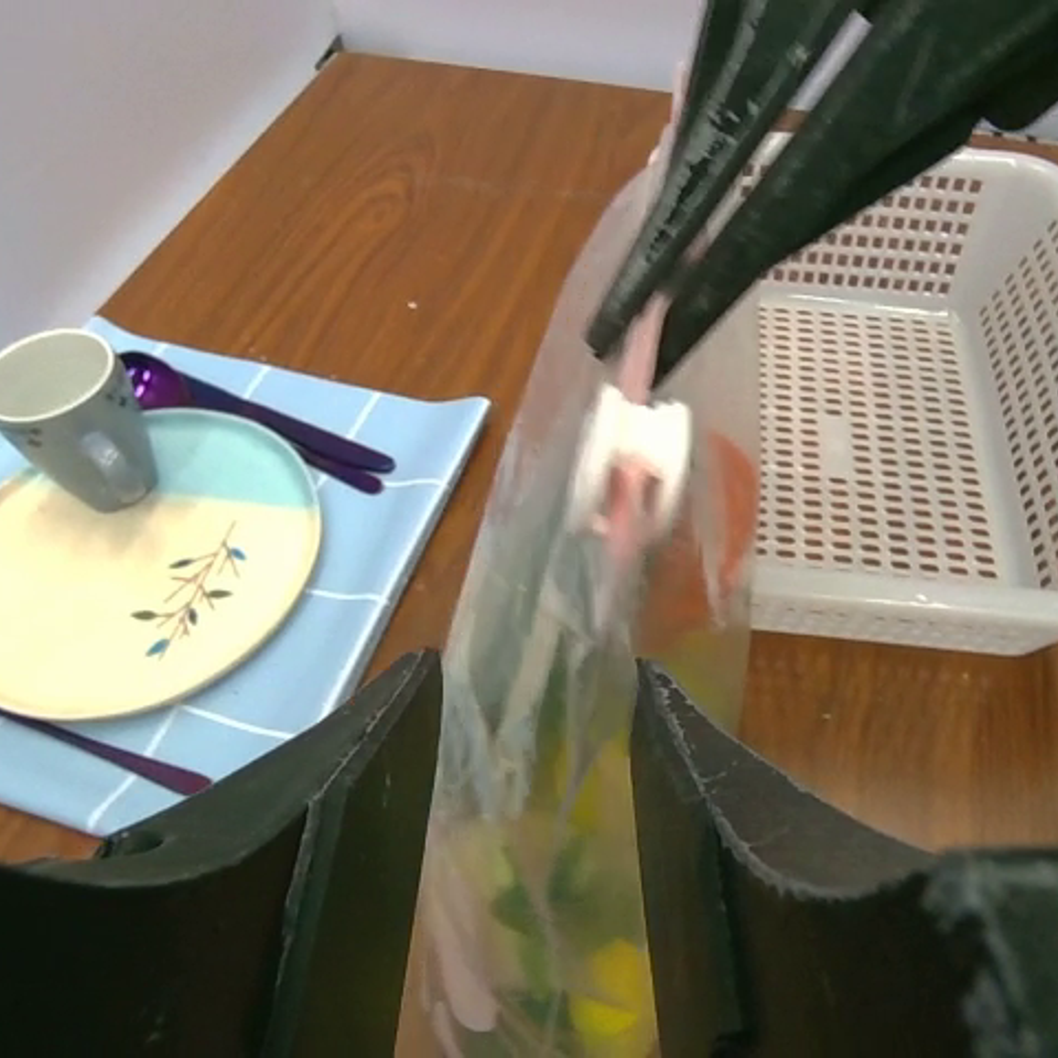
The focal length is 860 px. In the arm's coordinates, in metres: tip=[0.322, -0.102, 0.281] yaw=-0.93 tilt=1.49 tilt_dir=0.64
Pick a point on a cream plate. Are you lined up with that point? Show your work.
Cream plate: at (128, 583)
Where the gripper would land if it went straight down: (588, 976)
Gap right in the picture ≈ -0.249 m
Gap up in the picture ≈ 0.196 m
Picture right, in the arm's axes = (cos(yaw), sin(yaw)) = (cos(-0.93), sin(-0.93)) = (0.598, -0.802)
Picture up, in the arm's axes = (-sin(yaw), cos(yaw)) = (0.802, 0.598)
Move = gap right · picture right + gap up · picture up = -0.249 · (0.598, -0.802) + 0.196 · (0.802, 0.598) = (0.008, 0.317) m
New position = tip + move = (0.322, -0.102) + (0.008, 0.317) = (0.330, 0.215) m
Distance to move = √(0.008² + 0.317²) = 0.317 m
Lined up (within 0.02 m)? 0.317 ≥ 0.02, so no
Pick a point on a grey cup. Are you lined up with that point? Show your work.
Grey cup: at (71, 411)
Where the gripper would land if it went straight down: (588, 976)
Gap right in the picture ≈ -0.251 m
Gap up in the picture ≈ 0.240 m
Picture right, in the arm's axes = (cos(yaw), sin(yaw)) = (cos(-0.93), sin(-0.93)) = (0.598, -0.802)
Picture up, in the arm's axes = (-sin(yaw), cos(yaw)) = (0.802, 0.598)
Move = gap right · picture right + gap up · picture up = -0.251 · (0.598, -0.802) + 0.240 · (0.802, 0.598) = (0.042, 0.345) m
New position = tip + move = (0.322, -0.102) + (0.042, 0.345) = (0.364, 0.243) m
Distance to move = √(0.042² + 0.345²) = 0.348 m
Lined up (within 0.02 m)? 0.348 ≥ 0.02, so no
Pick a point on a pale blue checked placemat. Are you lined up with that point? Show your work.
Pale blue checked placemat: at (393, 441)
Where the gripper would land if it went straight down: (588, 976)
Gap right in the picture ≈ -0.118 m
Gap up in the picture ≈ 0.304 m
Picture right, in the arm's axes = (cos(yaw), sin(yaw)) = (cos(-0.93), sin(-0.93)) = (0.598, -0.802)
Picture up, in the arm's axes = (-sin(yaw), cos(yaw)) = (0.802, 0.598)
Move = gap right · picture right + gap up · picture up = -0.118 · (0.598, -0.802) + 0.304 · (0.802, 0.598) = (0.173, 0.276) m
New position = tip + move = (0.322, -0.102) + (0.173, 0.276) = (0.495, 0.174) m
Distance to move = √(0.173² + 0.276²) = 0.326 m
Lined up (within 0.02 m)? 0.326 ≥ 0.02, so no
